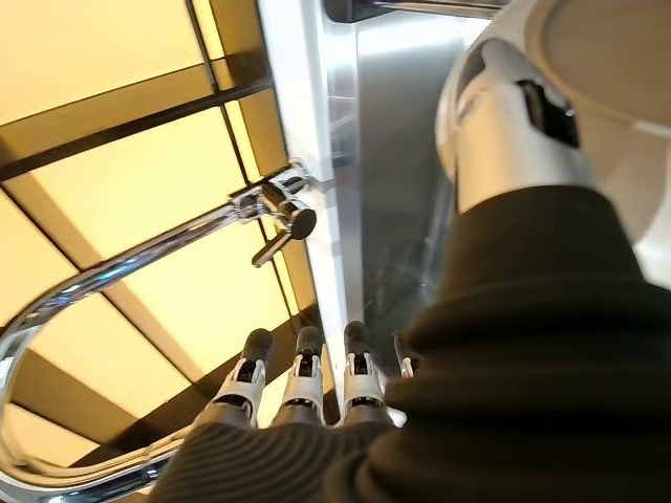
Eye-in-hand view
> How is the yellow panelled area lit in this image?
Very brightly, with a warm glow
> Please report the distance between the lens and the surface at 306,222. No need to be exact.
approximately 381 millimetres
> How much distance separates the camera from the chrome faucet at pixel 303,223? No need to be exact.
approximately 377 millimetres
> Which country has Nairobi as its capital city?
Kenya
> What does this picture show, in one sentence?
A robotic hand with grey and black fingers reaches toward a metal sink area, with a shiny curved faucet set against a glowing yellow tiled or panelled surface.
